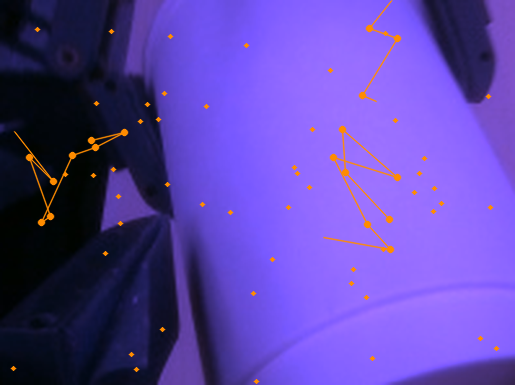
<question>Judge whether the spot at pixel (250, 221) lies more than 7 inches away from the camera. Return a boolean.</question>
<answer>false</answer>
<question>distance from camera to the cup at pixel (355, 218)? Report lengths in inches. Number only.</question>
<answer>3.5</answer>
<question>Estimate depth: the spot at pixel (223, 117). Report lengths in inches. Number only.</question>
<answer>4.4</answer>
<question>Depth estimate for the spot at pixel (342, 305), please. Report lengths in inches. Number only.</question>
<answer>3.2</answer>
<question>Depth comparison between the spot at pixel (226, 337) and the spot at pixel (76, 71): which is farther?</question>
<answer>spot at pixel (76, 71)</answer>
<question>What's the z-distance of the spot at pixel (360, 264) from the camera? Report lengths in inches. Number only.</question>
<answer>3.3</answer>
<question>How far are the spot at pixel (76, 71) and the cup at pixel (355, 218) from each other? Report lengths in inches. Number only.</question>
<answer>3.1</answer>
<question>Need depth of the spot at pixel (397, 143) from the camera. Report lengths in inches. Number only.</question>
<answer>3.8</answer>
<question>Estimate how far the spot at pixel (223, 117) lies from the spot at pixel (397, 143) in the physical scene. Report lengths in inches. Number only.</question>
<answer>1.4</answer>
